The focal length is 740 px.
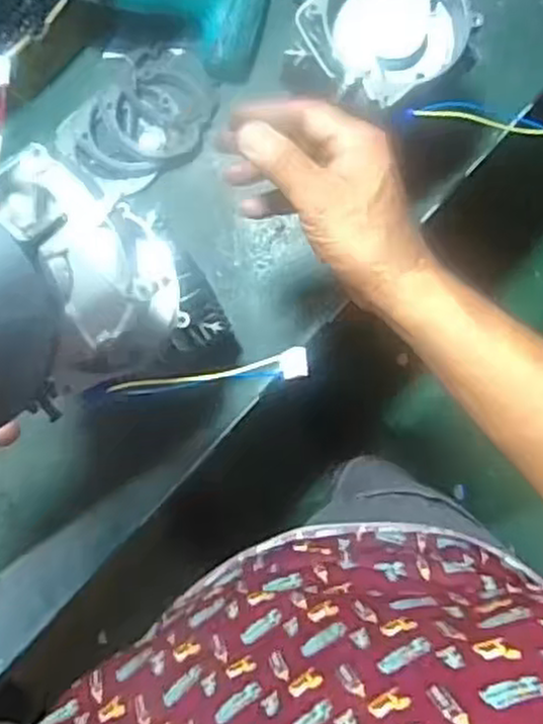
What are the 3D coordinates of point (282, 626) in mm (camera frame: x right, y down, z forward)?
(6, 115, 364)

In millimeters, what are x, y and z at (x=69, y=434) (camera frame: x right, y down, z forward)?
(-199, 64, 763)

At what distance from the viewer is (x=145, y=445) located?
2.506 ft

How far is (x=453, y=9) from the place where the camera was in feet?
1.777

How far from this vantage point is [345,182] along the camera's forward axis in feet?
1.359

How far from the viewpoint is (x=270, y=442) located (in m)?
1.585

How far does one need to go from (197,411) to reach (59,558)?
19.3cm

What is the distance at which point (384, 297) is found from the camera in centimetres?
41.5

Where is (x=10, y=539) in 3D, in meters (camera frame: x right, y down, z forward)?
(-0.252, 0.163, 0.767)

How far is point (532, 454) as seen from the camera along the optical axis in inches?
15.96

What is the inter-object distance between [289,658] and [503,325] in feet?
0.644

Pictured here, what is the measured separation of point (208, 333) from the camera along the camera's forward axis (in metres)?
0.608

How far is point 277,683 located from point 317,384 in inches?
48.00

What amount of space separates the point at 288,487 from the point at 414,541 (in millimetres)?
1070

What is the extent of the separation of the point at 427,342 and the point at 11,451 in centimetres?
48.9

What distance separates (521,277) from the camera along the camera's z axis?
1.482 metres

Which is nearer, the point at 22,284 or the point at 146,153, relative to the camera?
the point at 22,284

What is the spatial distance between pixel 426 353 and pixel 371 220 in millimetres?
81

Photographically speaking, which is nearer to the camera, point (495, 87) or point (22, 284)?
point (22, 284)

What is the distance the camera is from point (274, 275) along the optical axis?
2.454 ft
